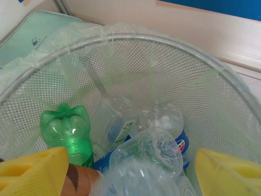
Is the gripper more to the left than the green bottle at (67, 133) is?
No

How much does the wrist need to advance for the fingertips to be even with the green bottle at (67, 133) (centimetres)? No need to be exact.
8 cm

